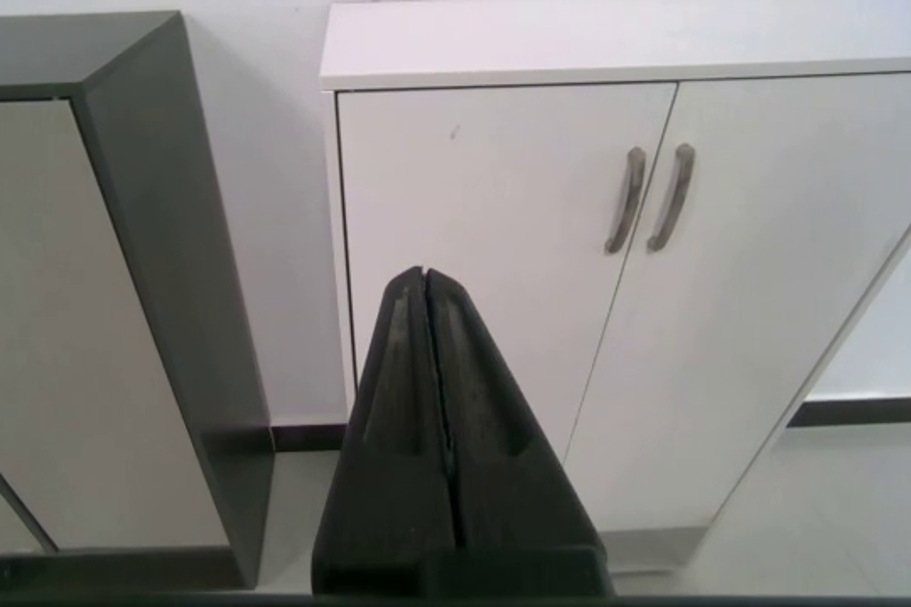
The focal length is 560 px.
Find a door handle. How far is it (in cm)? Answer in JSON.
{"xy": [638, 159], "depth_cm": 40.2}
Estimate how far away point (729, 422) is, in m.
0.596
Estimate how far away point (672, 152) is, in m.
0.406
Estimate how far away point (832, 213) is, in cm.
43.7
